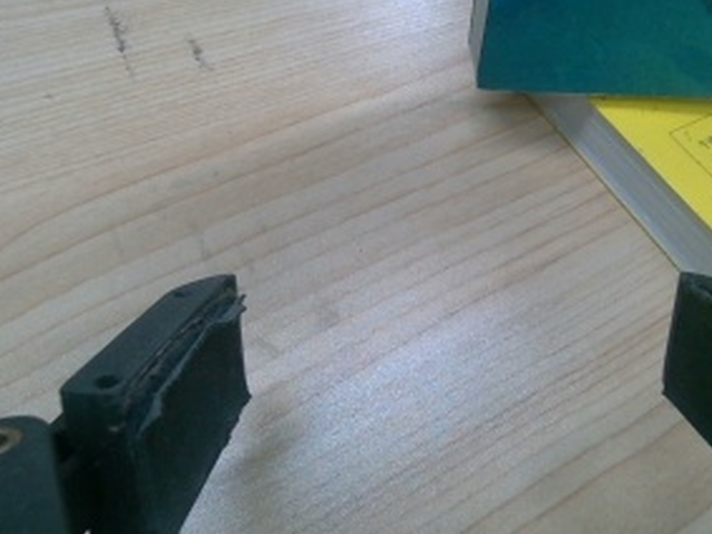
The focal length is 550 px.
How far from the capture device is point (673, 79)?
0.143m

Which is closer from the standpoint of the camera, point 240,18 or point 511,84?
point 511,84

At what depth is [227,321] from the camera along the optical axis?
3.40 inches

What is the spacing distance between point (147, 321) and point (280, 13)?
0.146m

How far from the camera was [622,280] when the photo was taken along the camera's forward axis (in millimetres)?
144

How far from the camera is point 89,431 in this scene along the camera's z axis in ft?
0.204

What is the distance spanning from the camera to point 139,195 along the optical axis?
0.505ft

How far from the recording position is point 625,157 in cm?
14.6

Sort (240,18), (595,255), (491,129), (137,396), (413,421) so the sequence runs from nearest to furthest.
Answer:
(137,396), (413,421), (595,255), (491,129), (240,18)

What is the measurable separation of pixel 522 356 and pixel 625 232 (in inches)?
2.01

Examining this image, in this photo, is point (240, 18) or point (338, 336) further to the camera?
point (240, 18)

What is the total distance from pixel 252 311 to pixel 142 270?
0.031m

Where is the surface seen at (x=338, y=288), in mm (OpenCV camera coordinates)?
(-4, 6, 142)

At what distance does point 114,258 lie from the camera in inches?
5.70

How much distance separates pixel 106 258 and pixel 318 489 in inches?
3.13

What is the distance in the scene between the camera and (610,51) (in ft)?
0.462

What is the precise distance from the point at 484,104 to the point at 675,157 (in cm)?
6.0

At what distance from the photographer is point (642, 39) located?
5.42 inches

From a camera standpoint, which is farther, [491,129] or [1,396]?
[491,129]

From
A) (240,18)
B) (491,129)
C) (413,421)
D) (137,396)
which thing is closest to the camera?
(137,396)

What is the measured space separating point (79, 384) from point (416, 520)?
8.1 centimetres

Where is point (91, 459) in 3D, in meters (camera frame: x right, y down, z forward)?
(-0.029, 0.022, 0.063)

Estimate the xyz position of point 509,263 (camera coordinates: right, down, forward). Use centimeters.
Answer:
(4.2, -0.1, 14.6)
